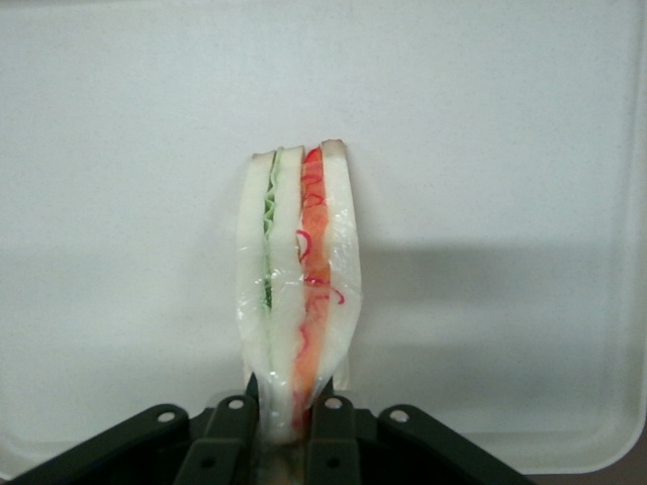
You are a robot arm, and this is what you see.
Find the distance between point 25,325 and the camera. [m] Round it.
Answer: Point 25,325 sits about 0.22 metres away.
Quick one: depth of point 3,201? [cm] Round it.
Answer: About 21 centimetres from the camera.
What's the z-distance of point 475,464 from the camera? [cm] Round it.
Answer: About 9 centimetres from the camera.
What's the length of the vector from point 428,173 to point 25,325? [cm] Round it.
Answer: Roughly 24 centimetres.
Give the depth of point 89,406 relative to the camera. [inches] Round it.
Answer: The depth is 9 inches.
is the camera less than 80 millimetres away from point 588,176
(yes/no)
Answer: No.
